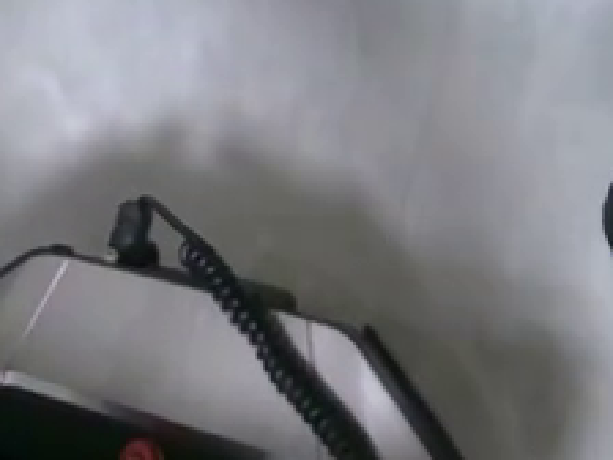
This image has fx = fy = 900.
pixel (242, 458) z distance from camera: 552 mm
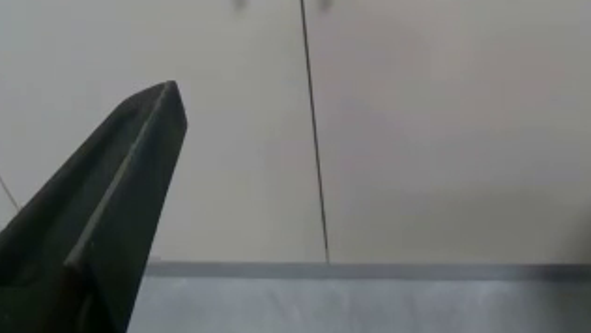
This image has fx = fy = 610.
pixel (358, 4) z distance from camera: 547 mm
